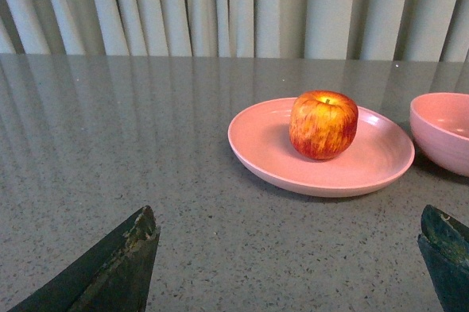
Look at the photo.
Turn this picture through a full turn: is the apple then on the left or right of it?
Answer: right
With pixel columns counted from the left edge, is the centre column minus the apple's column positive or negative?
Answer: negative
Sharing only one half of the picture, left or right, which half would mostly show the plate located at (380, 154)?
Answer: right
